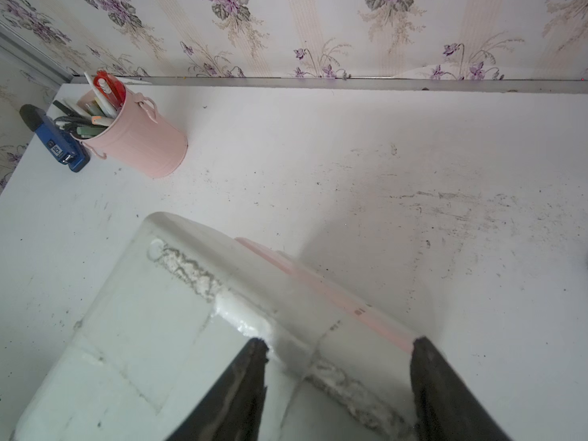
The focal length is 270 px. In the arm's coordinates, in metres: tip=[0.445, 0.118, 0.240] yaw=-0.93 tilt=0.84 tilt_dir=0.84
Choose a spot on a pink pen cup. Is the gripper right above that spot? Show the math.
Pink pen cup: at (142, 140)
Spot straight below the gripper: (334, 353)
Error right in the image ~ -0.321 m
Error up in the image ~ 0.220 m
Image right, in the arm's axes = (cos(yaw), sin(yaw)) = (cos(-0.93), sin(-0.93)) = (0.598, -0.802)
Image up, in the arm's axes = (-sin(yaw), cos(yaw)) = (0.802, 0.598)
Move = error right * image right + error up * image up = -0.321 * (0.598, -0.802) + 0.220 * (0.802, 0.598) = (-0.016, 0.389) m
New position = tip + move = (0.445, 0.118) + (-0.016, 0.389) = (0.429, 0.507) m
Length of the move = sqrt((-0.016)**2 + 0.389**2) = 0.389 m
Lined up (within 0.02 m)? 0.389 >= 0.02, so no
